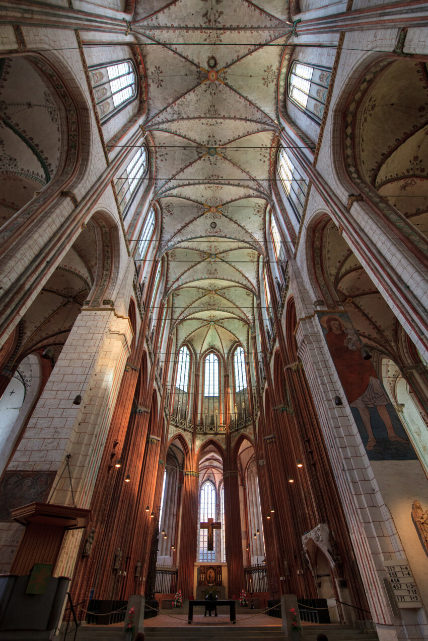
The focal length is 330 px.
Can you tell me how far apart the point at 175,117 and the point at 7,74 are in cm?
786

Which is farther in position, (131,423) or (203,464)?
(203,464)

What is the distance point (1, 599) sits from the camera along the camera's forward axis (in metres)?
4.61

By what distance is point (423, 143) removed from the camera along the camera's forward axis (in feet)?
31.4

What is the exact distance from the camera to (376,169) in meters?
9.62

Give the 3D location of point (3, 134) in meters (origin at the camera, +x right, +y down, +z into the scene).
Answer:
(-6.14, -5.41, 9.70)

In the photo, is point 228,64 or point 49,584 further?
point 228,64

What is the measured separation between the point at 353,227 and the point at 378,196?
1196 millimetres

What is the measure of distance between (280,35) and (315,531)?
17301 mm

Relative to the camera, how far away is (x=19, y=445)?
24.0 ft

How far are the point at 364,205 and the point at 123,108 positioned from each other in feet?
33.7

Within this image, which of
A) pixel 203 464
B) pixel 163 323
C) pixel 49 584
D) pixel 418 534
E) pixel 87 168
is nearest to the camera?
pixel 49 584

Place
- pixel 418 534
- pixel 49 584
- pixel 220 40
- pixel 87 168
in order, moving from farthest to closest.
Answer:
pixel 220 40, pixel 87 168, pixel 418 534, pixel 49 584

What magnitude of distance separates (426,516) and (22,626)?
6665mm

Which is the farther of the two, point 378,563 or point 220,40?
point 220,40

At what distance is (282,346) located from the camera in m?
14.4

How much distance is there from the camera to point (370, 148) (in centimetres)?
942

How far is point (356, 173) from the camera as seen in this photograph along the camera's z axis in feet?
28.5

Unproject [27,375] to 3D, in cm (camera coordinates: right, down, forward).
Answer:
(-926, 273, 1658)

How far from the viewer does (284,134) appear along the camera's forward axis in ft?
44.8

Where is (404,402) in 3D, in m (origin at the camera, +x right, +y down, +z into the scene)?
(9.22, 4.01, 16.17)

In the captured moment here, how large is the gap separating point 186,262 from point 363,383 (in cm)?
1556

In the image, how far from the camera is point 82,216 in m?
8.07
